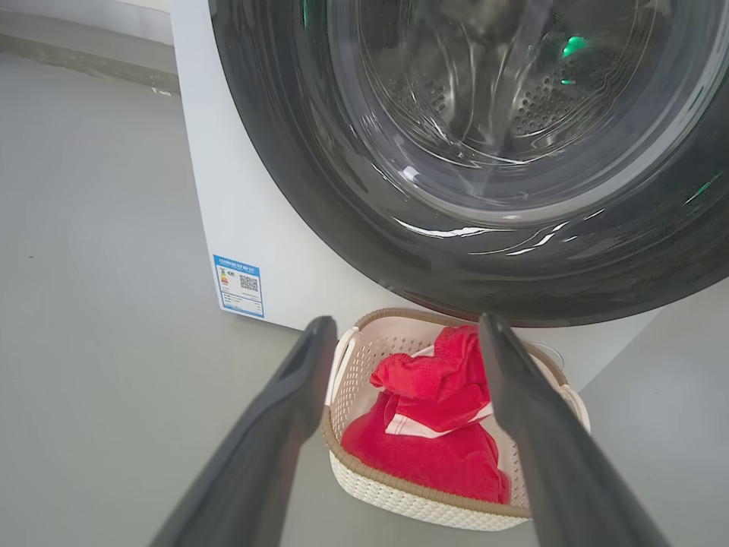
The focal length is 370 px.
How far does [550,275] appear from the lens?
0.361 metres

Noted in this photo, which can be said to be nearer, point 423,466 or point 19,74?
point 423,466

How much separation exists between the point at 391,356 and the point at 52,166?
2.995 ft

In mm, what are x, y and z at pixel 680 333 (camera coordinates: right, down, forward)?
(685, 132, 727)

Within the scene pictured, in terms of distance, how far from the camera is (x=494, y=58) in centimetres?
32.5

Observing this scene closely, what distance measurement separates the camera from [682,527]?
458 mm

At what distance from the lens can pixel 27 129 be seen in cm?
97.1

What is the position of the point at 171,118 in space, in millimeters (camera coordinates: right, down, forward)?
(-517, -419, 1044)

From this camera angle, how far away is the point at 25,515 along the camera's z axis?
16.82 inches

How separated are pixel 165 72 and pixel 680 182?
1.264 metres

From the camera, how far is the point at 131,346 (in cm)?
59.2

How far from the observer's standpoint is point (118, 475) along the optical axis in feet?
1.527

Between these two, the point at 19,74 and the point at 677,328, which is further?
the point at 19,74

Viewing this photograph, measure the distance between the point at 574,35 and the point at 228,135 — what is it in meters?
0.349

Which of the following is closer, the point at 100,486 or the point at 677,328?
the point at 100,486

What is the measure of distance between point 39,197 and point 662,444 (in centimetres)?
124.5

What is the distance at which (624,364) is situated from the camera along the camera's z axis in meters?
0.651
